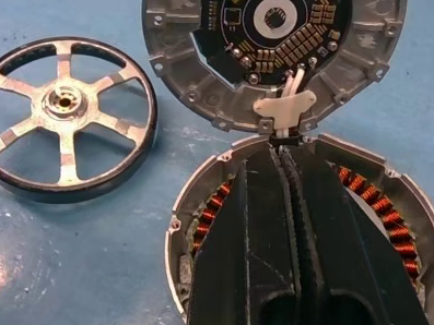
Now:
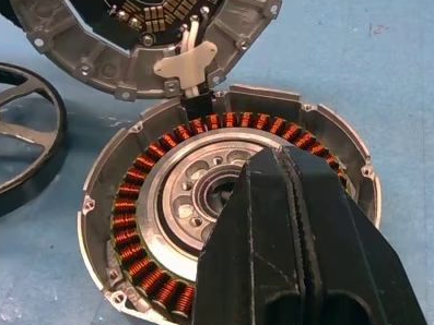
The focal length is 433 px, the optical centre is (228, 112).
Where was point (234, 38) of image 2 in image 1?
[334, 92]
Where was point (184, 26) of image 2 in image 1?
[289, 72]
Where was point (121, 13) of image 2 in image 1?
[236, 51]
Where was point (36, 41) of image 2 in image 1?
[156, 66]
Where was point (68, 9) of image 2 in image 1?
[190, 41]
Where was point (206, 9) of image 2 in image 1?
[314, 59]
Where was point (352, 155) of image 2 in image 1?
[426, 230]
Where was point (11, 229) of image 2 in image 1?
[89, 218]
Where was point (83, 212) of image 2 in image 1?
[170, 231]
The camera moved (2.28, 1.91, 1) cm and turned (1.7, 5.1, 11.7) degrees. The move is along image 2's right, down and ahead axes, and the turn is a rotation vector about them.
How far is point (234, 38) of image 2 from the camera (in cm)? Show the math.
Match in image 1: (334, 92)
Lens distortion: small
Corrected for the turn = (334, 92) rotated by (-1.7, -5.1, -11.7) degrees = (289, 88)
Disparity in x = 289 - 234 = 55 px
Pixels from centre = 289 - 228 = 61 px
Depth = (focal length · move right - pixels from centre · move ahead) / disparity = (433 · 2.28 - 61 · 1) / 55 = (987.24 - 61) / 55 = 926.24 / 55 = 16.8 cm
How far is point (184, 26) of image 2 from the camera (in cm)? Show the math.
Match in image 1: (289, 72)
Lens distortion: small
Corrected for the turn = (289, 72) rotated by (-1.7, -5.1, -11.7) degrees = (242, 78)
Disparity in x = 242 - 184 = 58 px
Pixels from centre = 242 - 228 = 14 px
Depth = (focal length · move right - pixels from centre · move ahead) / disparity = (433 · 2.28 - 14 · 1) / 58 = (987.24 - 14) / 58 = 973.24 / 58 = 16.8 cm
